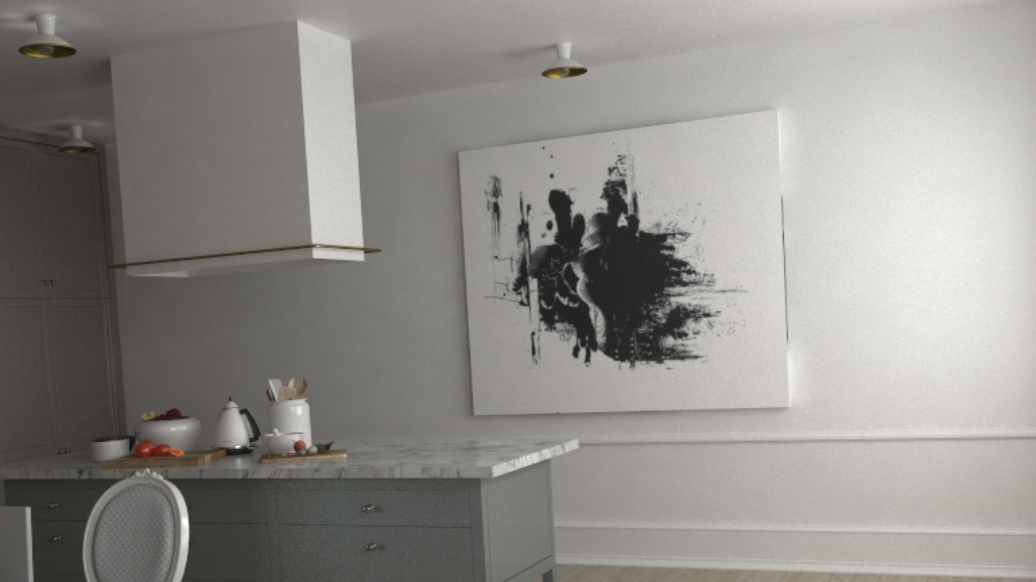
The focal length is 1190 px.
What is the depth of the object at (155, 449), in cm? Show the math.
Edges: (134, 451), (182, 450)
Real size ≈ 19.1 cm
Apparent size = √((182 - 134)² + (451 - 450)²) = 48 px
Depth = focal length × real size / apparent size = 1190 × 19.1 / 48 = 473.5 cm
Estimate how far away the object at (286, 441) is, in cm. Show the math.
Edges: (260, 441), (305, 442)
Real size ≈ 18.1 cm
Apparent size = √((305 - 260)² + (442 - 441)²) = 45 px
Depth = focal length × real size / apparent size = 1190 × 18.1 / 45 = 478.6 cm
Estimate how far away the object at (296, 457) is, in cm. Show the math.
Edges: (258, 460), (347, 454)
Real size ≈ 34.3 cm
Apparent size = √((347 - 258)² + (460 - 454)²) = 89 px
Depth = focal length × real size / apparent size = 1190 × 34.3 / 89 = 458.6 cm
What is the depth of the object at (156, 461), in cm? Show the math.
Edges: (100, 462), (225, 456)
Real size ≈ 49.2 cm
Apparent size = √((225 - 100)² + (462 - 456)²) = 125 px
Depth = focal length × real size / apparent size = 1190 × 49.2 / 125 = 468.4 cm
